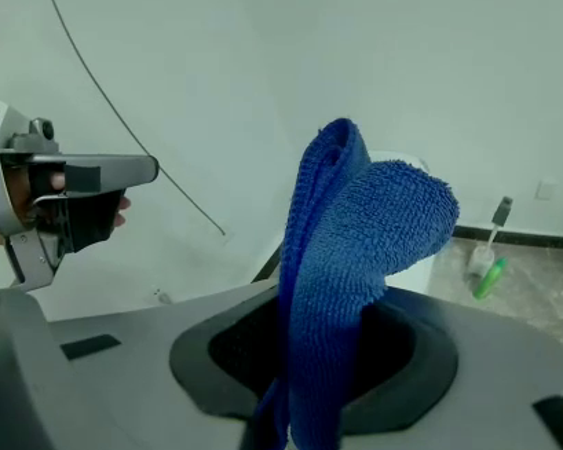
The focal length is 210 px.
Query: Can you measure the spot at pixel [441, 262] to the blue cloth located at [353, 245] (inches)? Just the number.
Result: 43.4
Query: What's the depth of the blue cloth located at [353, 245] in this frame (inches)? Just the number.
Result: 2.6
Query: In this picture, how far from the camera is the spot at pixel [465, 121] (inches)? Just the number.
Result: 20.7
